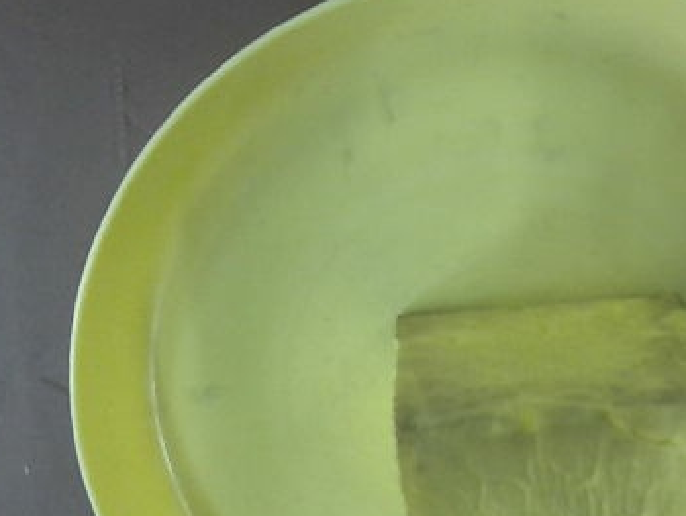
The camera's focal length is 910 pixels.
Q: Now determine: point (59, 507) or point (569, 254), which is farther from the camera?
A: point (59, 507)
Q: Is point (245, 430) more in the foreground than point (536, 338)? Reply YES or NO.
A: NO
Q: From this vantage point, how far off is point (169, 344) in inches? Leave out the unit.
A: 8.1
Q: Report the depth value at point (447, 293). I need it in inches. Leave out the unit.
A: 7.7
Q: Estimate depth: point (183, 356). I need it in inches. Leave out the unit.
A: 8.1
